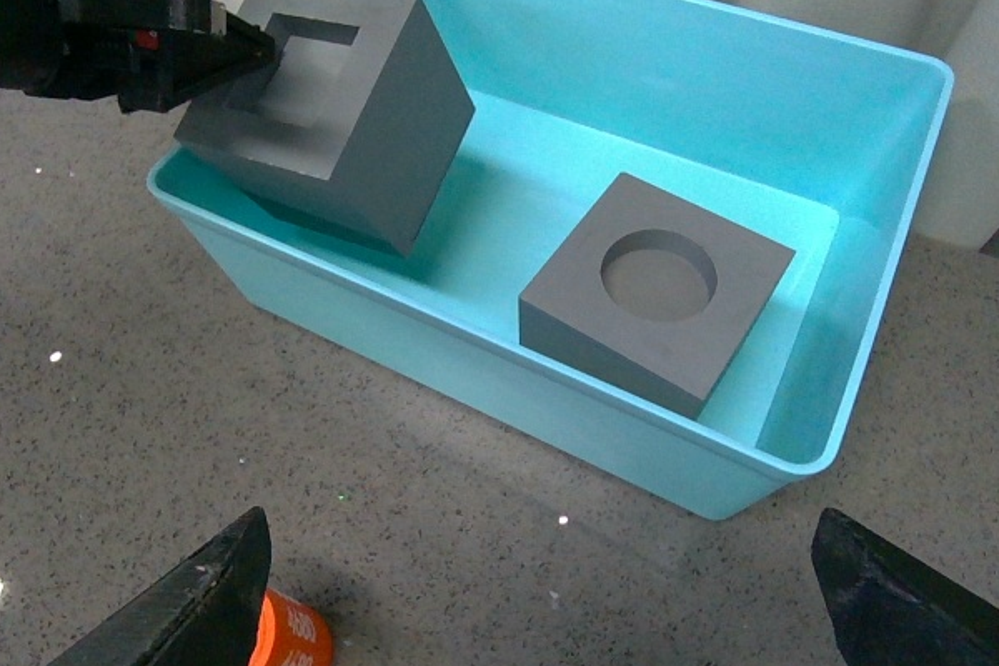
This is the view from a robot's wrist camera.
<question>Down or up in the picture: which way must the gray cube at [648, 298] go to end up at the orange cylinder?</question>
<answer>down</answer>
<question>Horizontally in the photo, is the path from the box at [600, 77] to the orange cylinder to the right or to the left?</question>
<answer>left</answer>
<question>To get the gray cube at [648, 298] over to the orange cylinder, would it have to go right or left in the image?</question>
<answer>left</answer>
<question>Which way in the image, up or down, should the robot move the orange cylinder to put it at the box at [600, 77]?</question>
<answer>up</answer>
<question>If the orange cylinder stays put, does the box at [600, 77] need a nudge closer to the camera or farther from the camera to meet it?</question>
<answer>closer</answer>
